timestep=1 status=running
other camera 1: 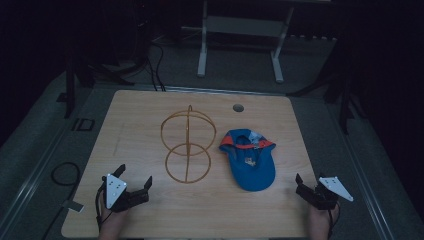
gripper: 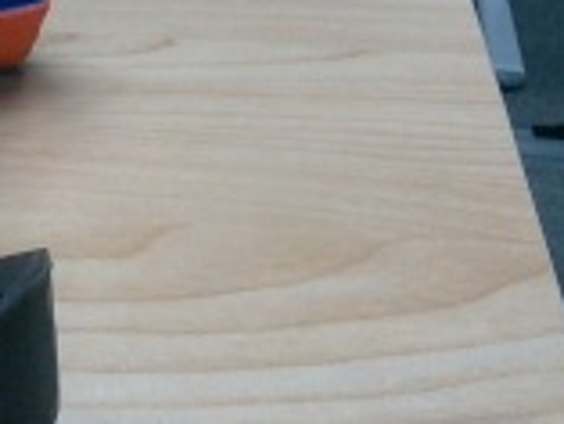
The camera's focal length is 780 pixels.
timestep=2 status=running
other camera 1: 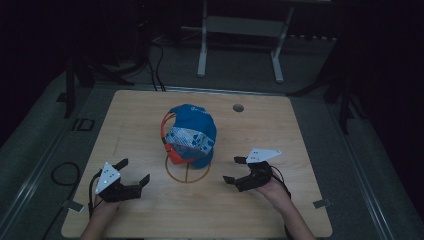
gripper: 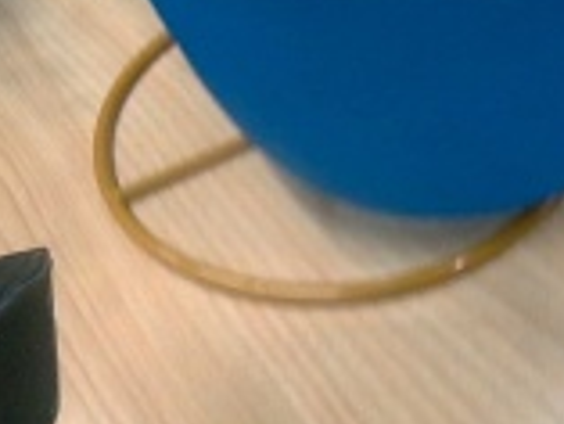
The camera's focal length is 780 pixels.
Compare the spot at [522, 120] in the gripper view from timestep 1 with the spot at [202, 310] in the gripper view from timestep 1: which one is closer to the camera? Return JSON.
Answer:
{"value": "spot at [202, 310] in the gripper view from timestep 1"}
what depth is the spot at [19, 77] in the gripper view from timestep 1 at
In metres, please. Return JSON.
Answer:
{"value_m": 0.247}
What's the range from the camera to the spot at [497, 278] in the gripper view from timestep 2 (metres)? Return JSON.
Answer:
{"value_m": 0.210}
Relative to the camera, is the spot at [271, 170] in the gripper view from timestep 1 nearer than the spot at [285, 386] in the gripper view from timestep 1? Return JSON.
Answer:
{"value": false}
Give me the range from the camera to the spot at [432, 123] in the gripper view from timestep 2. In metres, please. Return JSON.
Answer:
{"value_m": 0.184}
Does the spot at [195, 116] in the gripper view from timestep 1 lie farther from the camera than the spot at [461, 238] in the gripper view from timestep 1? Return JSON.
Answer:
{"value": true}
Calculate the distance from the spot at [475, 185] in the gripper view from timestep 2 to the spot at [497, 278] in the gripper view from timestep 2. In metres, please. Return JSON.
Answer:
{"value_m": 0.033}
